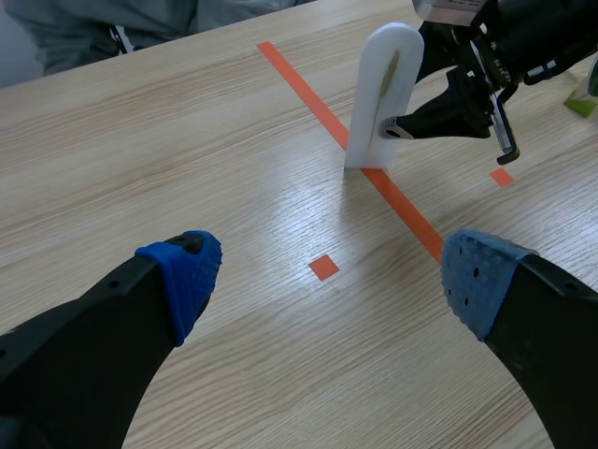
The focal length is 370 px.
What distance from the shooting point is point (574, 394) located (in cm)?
7.7

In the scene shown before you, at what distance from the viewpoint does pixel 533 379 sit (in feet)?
0.287

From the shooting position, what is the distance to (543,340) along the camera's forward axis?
83mm

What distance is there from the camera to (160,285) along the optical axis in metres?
0.091

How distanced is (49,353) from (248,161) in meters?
0.330

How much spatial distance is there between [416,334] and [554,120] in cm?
31.9

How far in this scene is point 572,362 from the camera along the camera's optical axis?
77 mm

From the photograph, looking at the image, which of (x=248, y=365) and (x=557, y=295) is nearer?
(x=557, y=295)

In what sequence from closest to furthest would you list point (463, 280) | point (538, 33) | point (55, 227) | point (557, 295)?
point (557, 295), point (463, 280), point (538, 33), point (55, 227)

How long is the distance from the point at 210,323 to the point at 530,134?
0.393m

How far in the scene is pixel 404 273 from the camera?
1.040ft

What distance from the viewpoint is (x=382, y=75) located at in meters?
0.278

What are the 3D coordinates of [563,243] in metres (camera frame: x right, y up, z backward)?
(0.242, -0.011, -0.336)

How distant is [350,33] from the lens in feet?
1.627

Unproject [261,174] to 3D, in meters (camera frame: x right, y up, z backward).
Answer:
(-0.041, 0.058, -0.369)

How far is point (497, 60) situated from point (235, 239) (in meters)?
0.243

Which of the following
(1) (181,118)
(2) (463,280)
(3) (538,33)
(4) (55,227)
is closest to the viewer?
(2) (463,280)

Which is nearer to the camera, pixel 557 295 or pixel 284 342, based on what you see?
pixel 557 295

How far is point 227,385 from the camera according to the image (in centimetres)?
26.9

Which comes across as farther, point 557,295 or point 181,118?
point 181,118

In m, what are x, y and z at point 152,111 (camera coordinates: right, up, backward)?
(-0.169, 0.136, -0.414)

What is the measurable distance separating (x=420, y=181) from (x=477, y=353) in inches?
6.64

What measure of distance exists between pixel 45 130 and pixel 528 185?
515mm
